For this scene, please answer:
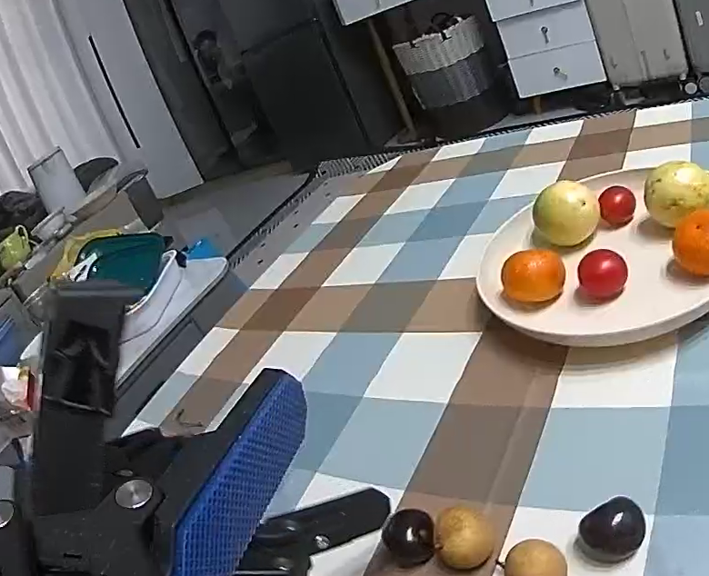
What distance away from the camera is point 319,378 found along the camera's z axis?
0.364 m

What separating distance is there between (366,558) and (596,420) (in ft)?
0.402

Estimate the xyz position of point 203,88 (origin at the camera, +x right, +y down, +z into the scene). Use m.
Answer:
(-0.800, -0.941, 2.597)

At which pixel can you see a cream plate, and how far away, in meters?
(651,302), 0.271 meters

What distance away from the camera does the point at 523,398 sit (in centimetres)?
26.7

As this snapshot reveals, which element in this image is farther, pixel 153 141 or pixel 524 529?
pixel 153 141

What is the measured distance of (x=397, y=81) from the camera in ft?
7.069

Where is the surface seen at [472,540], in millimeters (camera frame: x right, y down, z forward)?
(39, 97, 197)

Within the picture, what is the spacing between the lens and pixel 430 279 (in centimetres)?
40.3

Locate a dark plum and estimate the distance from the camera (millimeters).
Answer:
(408, 538), 216 millimeters

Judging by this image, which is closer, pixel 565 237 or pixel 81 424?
pixel 81 424

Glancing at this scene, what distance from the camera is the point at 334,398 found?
34.0cm

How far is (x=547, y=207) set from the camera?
33.7 cm

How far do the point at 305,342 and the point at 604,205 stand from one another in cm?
23.3

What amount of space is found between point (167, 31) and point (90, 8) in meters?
0.641

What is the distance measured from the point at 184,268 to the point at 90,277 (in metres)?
0.179

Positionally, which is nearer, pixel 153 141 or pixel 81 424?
pixel 81 424

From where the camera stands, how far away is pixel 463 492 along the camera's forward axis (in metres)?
0.239

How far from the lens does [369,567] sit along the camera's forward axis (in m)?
0.228
